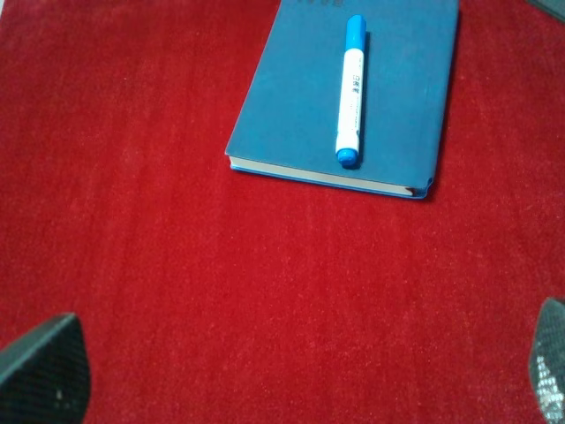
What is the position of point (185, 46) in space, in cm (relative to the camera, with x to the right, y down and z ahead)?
(-8.9, -15.1, 50.0)

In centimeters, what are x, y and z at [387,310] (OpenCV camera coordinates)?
(6.9, 6.6, 35.3)

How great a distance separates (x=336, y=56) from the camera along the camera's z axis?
1.478 ft

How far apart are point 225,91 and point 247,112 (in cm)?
5.3

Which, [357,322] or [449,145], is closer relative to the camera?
[357,322]

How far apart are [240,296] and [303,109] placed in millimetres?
156

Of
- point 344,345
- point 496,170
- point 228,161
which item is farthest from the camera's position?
point 228,161

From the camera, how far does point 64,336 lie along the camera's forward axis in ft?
0.343

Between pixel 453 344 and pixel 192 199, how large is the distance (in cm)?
21.2

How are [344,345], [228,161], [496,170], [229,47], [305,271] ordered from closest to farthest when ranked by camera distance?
[344,345]
[305,271]
[496,170]
[228,161]
[229,47]

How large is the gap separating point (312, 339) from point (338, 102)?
0.617 feet

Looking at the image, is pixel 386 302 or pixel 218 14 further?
pixel 218 14

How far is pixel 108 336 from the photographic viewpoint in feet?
1.188

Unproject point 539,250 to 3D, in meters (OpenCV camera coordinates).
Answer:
(0.173, 0.028, 0.365)

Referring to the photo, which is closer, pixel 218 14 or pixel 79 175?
pixel 79 175

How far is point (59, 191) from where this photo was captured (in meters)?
0.428

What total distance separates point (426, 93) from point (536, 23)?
5.40 inches

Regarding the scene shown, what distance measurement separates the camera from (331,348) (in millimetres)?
344

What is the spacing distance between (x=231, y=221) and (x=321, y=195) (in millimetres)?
70

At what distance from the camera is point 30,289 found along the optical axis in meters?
0.386

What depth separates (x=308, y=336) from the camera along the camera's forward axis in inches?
13.74

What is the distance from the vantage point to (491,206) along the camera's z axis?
15.17 inches

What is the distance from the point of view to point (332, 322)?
352 mm
